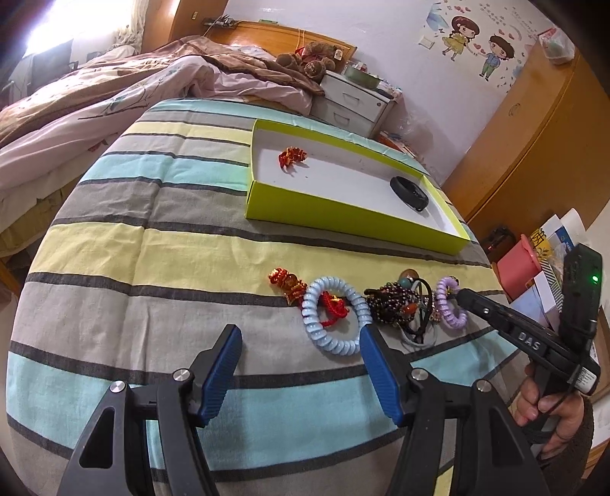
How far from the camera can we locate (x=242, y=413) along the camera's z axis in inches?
3.86

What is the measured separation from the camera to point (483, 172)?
0.84m

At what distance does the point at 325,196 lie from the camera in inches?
9.14

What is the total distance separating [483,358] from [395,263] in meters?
0.15

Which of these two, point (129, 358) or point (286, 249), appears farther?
point (286, 249)

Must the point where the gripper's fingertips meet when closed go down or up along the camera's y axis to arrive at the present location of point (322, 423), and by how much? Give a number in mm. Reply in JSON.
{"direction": "down", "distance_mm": 51}

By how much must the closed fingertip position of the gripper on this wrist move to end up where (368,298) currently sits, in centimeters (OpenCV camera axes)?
(4.9, -1.1, 3.7)

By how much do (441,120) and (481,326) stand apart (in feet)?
5.41

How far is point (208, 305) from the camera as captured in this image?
0.418 feet

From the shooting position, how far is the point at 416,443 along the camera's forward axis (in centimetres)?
4.5

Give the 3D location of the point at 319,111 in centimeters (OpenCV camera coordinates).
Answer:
(10.0, -90.4, 114.4)

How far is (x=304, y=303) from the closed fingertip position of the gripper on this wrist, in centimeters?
1.6

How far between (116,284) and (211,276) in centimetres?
6.3

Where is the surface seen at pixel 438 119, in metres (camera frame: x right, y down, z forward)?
(0.948, -1.032, 1.190)

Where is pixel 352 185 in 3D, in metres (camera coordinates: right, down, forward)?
(0.061, -0.099, 0.269)

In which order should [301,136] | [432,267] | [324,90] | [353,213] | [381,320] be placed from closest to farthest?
1. [381,320]
2. [353,213]
3. [432,267]
4. [301,136]
5. [324,90]

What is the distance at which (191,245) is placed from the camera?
14.4 centimetres

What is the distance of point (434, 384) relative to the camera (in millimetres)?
67

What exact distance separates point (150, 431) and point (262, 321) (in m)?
0.09

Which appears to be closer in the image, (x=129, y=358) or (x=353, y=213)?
(x=129, y=358)

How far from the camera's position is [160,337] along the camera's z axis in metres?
0.10

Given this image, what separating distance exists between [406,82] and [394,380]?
1818 mm

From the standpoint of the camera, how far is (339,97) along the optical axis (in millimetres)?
1039

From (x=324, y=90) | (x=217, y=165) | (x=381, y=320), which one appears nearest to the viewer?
(x=381, y=320)

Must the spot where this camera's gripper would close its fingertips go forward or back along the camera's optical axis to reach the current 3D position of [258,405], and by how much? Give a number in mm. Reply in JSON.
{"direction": "back", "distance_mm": 27}

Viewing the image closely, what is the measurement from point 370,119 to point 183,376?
4.512 ft

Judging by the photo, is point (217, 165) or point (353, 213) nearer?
point (353, 213)
